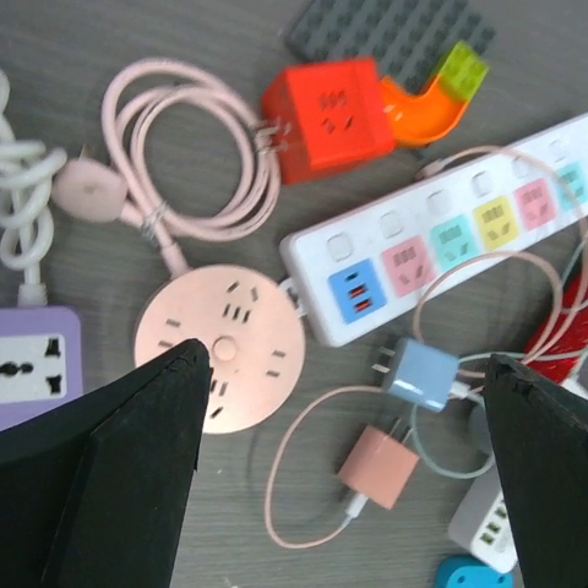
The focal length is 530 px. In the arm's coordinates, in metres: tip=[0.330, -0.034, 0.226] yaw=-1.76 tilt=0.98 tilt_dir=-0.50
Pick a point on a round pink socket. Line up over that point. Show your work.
Round pink socket: at (222, 346)
Spot straight below the gripper: (222, 338)
Error right in the picture ≈ 0.000 m
Error up in the picture ≈ -0.004 m
Picture right, in the arm's axes = (cos(yaw), sin(yaw)) = (cos(-1.76), sin(-1.76)) = (-0.188, -0.982)
Picture up, in the arm's axes = (-sin(yaw), cos(yaw)) = (0.982, -0.188)
Move = error right × picture right + error up × picture up = 0.000 × (-0.188, -0.982) + (-0.004) × (0.982, -0.188) = (-0.004, 0.001) m
Goal = tip + move = (0.330, -0.034) + (-0.004, 0.001) = (0.326, -0.033) m
Length of the move = √((-0.004)² + 0.001²) = 0.004 m
Lined up to begin with (within 0.02 m)? 0.004 < 0.02, so yes
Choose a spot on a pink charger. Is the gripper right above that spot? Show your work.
Pink charger: at (379, 466)
Spot straight below the gripper: (222, 338)
Error right in the picture ≈ 0.108 m
Error up in the picture ≈ -0.088 m
Picture right, in the arm's axes = (cos(yaw), sin(yaw)) = (cos(-1.76), sin(-1.76)) = (-0.188, -0.982)
Picture up, in the arm's axes = (-sin(yaw), cos(yaw)) = (0.982, -0.188)
Move = error right × picture right + error up × picture up = 0.108 × (-0.188, -0.982) + (-0.088) × (0.982, -0.188) = (-0.107, -0.090) m
Goal = tip + move = (0.330, -0.034) + (-0.107, -0.090) = (0.223, -0.124) m
Length of the move = √((-0.107)² + (-0.090)²) = 0.140 m
Lined up (within 0.02 m)? 0.140 ≥ 0.02, so no
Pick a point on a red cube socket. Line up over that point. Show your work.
Red cube socket: at (330, 116)
Spot straight below the gripper: (222, 338)
Error right in the picture ≈ 0.052 m
Error up in the picture ≈ 0.130 m
Picture right, in the arm's axes = (cos(yaw), sin(yaw)) = (cos(-1.76), sin(-1.76)) = (-0.188, -0.982)
Picture up, in the arm's axes = (-sin(yaw), cos(yaw)) = (0.982, -0.188)
Move = error right × picture right + error up × picture up = 0.052 × (-0.188, -0.982) + 0.130 × (0.982, -0.188) = (0.118, -0.076) m
Goal = tip + move = (0.330, -0.034) + (0.118, -0.076) = (0.448, -0.110) m
Length of the move = √(0.118² + (-0.076)²) = 0.140 m
Lined up to begin with (within 0.02 m)? 0.140 ≥ 0.02, so no
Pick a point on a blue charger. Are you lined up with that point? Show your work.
Blue charger: at (422, 374)
Spot straight below the gripper: (222, 338)
Error right in the picture ≈ 0.137 m
Error up in the picture ≈ -0.027 m
Picture right, in the arm's axes = (cos(yaw), sin(yaw)) = (cos(-1.76), sin(-1.76)) = (-0.188, -0.982)
Picture up, in the arm's axes = (-sin(yaw), cos(yaw)) = (0.982, -0.188)
Move = error right × picture right + error up × picture up = 0.137 × (-0.188, -0.982) + (-0.027) × (0.982, -0.188) = (-0.052, -0.129) m
Goal = tip + move = (0.330, -0.034) + (-0.052, -0.129) = (0.278, -0.163) m
Length of the move = √((-0.052)² + (-0.129)²) = 0.139 m
Lined up (within 0.02 m)? 0.139 ≥ 0.02, so no
